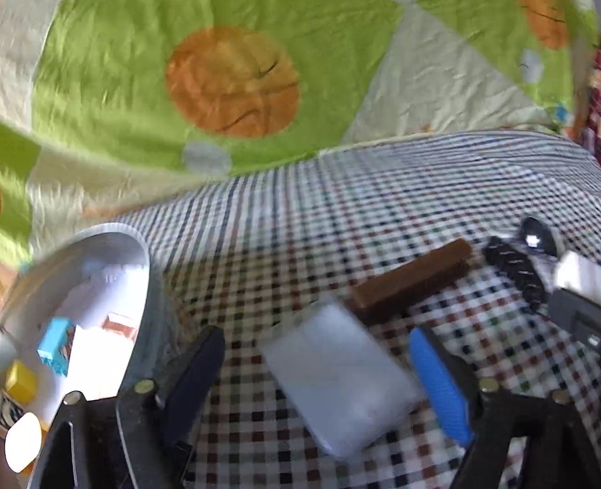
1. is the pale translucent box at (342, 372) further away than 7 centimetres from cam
Yes.
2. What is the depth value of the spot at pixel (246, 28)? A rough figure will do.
Around 24 centimetres.
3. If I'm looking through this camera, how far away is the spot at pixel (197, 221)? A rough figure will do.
Around 31 centimetres.
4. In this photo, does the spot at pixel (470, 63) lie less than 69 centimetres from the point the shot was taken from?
Yes.
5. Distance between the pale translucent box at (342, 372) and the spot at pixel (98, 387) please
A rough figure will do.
Around 14 centimetres.
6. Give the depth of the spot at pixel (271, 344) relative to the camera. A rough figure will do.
Around 14 centimetres.
